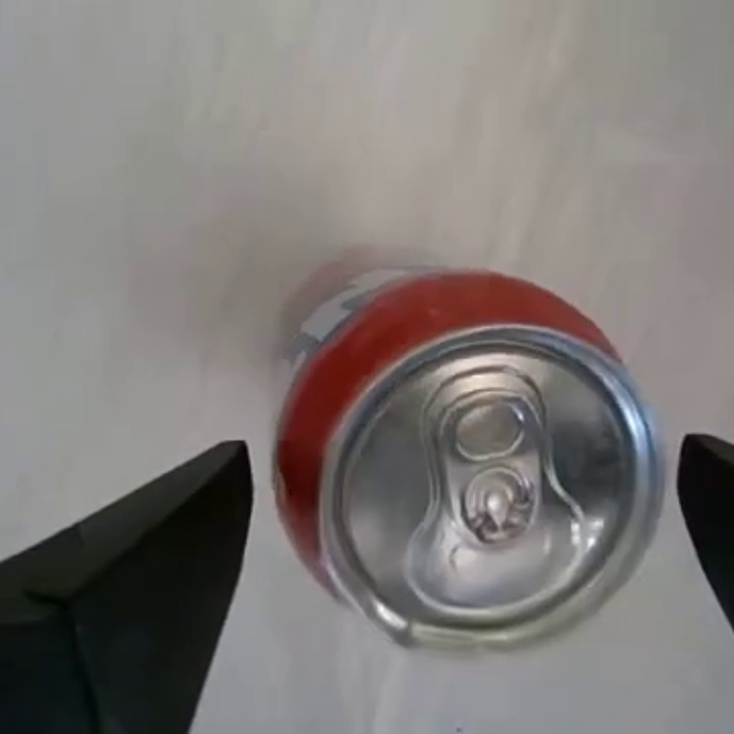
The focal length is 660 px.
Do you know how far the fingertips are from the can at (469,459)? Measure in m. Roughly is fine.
about 0.01 m
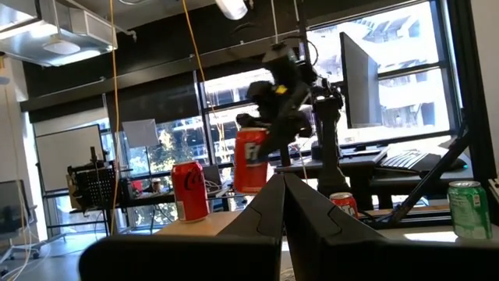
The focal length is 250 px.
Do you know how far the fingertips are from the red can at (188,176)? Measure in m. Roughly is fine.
about 0.42 m
